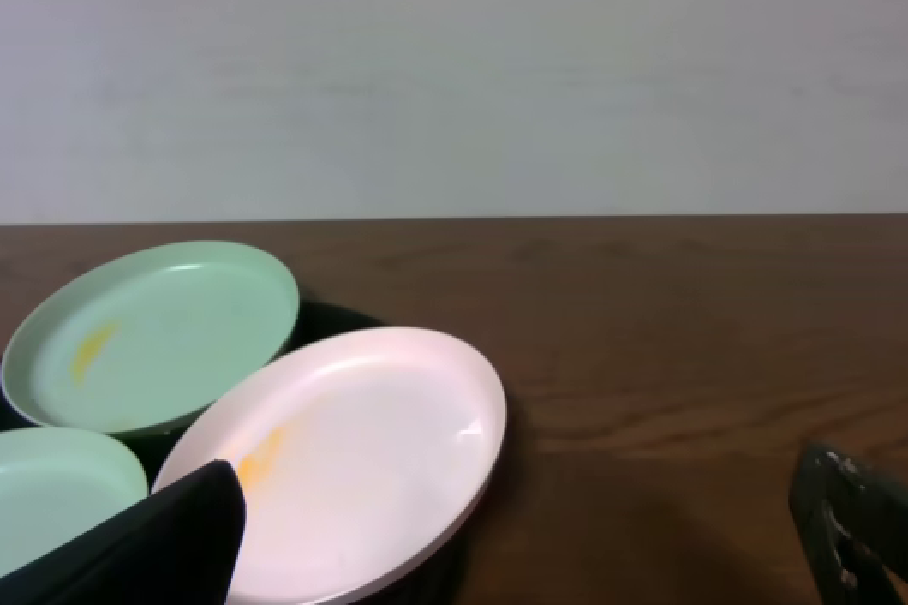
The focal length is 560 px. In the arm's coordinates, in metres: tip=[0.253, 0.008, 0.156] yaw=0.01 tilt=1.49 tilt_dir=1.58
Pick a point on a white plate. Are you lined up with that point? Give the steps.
White plate: pixel (352, 451)
Spot straight below the gripper: below the image
Offset right in the image ≈ -0.085 m
Offset up in the image ≈ 0.158 m
Image right, in the arm's axes = (cos(yaw), sin(yaw)) = (cos(0.01), sin(0.01)) = (1.000, 0.010)
Image up, in the arm's axes = (-sin(yaw), cos(yaw)) = (-0.010, 1.000)
Move = offset right * image right + offset up * image up = -0.085 * (1.000, 0.010) + 0.158 * (-0.010, 1.000) = (-0.087, 0.157) m
Target = tip + move = (0.253, 0.008) + (-0.087, 0.157) = (0.166, 0.165) m
Length of the move = sqrt((-0.087)^2 + 0.157^2) = 0.179 m
Lined up (within 0.02 m)? 0.179 >= 0.02, so no
